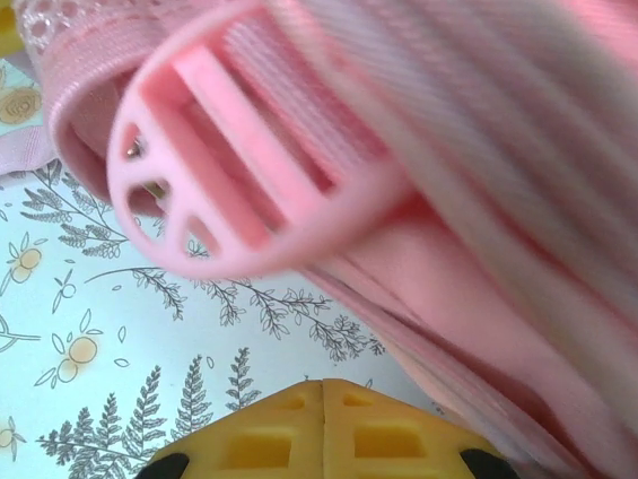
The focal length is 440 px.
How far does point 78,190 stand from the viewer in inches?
8.89

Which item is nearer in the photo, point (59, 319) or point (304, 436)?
point (304, 436)

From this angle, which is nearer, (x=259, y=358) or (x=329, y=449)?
(x=329, y=449)

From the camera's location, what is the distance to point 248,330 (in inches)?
7.39

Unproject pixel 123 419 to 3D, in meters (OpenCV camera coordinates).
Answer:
(-0.079, 0.073, 0.178)

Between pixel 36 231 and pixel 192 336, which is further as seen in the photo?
pixel 36 231

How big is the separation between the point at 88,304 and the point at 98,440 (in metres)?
0.06

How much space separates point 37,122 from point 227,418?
0.24 m

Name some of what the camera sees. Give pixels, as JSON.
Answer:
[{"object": "plastic buckle", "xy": [224, 145]}]

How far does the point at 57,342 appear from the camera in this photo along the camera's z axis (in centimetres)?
19.4

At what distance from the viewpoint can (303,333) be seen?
185 mm

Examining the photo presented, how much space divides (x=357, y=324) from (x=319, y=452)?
121 millimetres

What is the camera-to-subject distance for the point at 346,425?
71mm

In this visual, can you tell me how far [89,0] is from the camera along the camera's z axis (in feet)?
0.20

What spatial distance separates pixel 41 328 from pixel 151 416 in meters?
0.07

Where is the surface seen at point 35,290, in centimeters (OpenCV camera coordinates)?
(-13.3, 2.4, 20.5)

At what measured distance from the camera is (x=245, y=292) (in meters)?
0.20

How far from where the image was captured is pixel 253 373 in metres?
0.18
